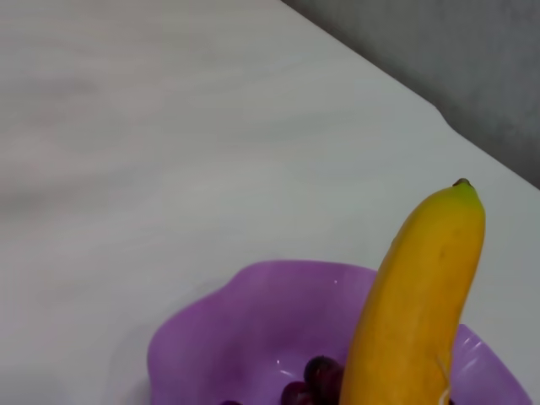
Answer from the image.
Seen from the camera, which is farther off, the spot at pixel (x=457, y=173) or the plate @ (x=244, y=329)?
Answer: the spot at pixel (x=457, y=173)
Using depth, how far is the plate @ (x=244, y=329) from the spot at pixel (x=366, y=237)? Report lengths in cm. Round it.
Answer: 18 cm
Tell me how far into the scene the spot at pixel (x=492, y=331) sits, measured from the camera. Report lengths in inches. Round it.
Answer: 16 in
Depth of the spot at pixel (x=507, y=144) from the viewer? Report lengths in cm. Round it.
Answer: 63 cm
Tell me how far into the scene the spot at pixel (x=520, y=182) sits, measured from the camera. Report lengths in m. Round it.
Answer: 0.57 m
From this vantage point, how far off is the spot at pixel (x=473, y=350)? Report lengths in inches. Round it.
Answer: 12 in
